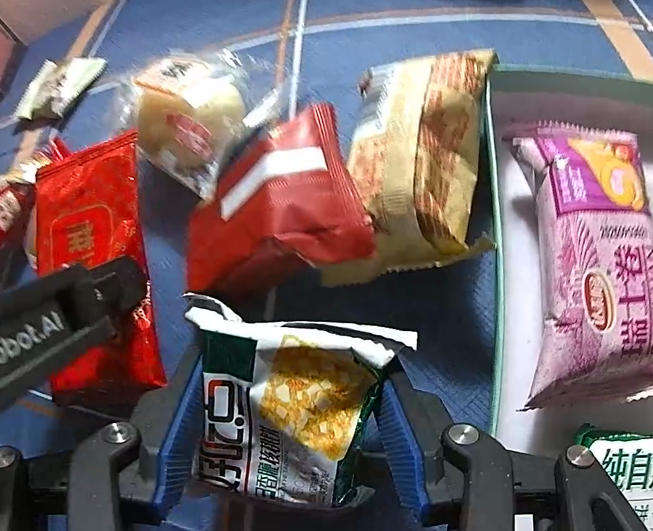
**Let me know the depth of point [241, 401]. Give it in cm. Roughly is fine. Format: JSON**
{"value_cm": 10}

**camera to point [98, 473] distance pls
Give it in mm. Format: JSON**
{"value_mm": 60}

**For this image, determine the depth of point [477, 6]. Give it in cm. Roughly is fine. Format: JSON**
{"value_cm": 20}

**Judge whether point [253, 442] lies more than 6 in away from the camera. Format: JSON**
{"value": false}

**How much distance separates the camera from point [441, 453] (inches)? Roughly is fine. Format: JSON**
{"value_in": 3}

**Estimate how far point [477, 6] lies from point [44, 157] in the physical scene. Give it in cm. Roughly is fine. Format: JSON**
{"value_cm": 29}

